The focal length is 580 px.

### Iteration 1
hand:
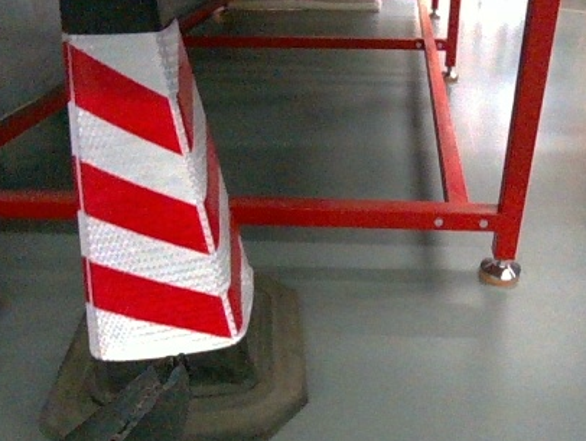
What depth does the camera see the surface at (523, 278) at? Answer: Roughly 110.4 cm.
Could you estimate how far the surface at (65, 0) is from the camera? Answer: Roughly 66.0 cm.
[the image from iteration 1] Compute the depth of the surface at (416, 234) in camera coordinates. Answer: Roughly 127.3 cm.
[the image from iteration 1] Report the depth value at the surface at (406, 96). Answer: Roughly 216.7 cm.

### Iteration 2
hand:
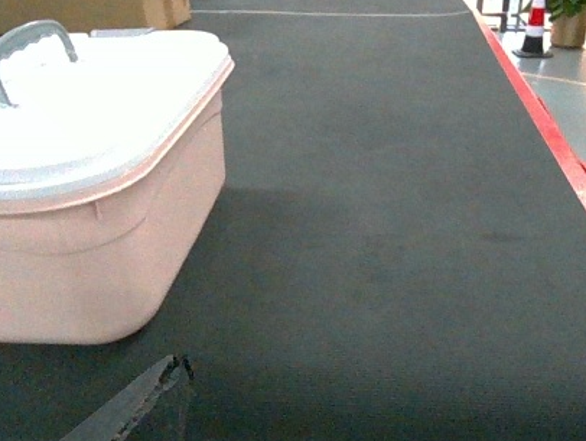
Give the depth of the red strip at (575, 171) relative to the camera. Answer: Roughly 68.7 cm.
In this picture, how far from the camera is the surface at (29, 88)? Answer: Roughly 48.8 cm.
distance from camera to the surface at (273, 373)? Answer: Roughly 43.2 cm.
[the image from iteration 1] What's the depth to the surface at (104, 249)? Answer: Roughly 76.0 cm.
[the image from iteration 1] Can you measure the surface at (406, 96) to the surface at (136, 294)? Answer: Roughly 161.8 cm.
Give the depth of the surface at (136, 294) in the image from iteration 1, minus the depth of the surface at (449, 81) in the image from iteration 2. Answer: -24.4 cm.
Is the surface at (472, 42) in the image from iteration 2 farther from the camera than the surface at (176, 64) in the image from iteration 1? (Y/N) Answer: Y.
